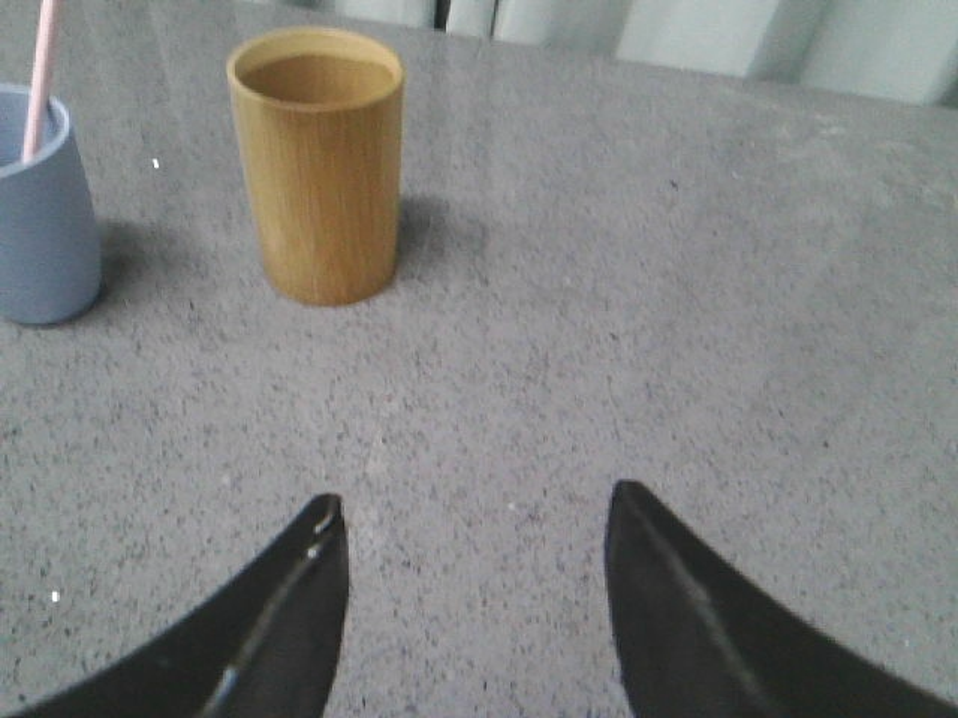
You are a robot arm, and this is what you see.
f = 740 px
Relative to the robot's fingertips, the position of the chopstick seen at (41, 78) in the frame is higher.
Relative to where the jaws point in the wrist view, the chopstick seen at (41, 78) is 2.5 inches up.
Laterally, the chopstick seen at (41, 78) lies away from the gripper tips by 7.6 inches left.
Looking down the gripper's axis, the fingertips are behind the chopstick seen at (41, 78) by 9.6 inches.
